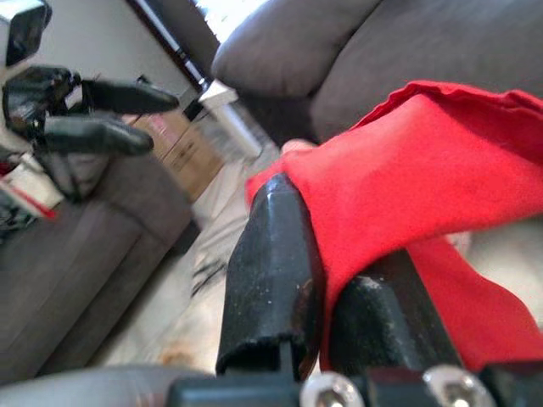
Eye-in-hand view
What distance separates the spot at pixel (32, 53) from the camera? -> 249 millimeters
What's the depth to the spot at pixel (519, 308)? -> 101 millimeters
how far away is the spot at pixel (75, 173) from the camera in this shot -> 969 millimeters
What's the straight distance from the spot at pixel (473, 63) over to the spot at pixel (445, 112)? -> 578 millimeters
Find the distance between the spot at pixel (29, 298) and the spot at pixel (75, 173). -> 358 millimeters
From the camera's viewpoint, is the spot at pixel (473, 63) closer in than the spot at pixel (445, 112)? -> No
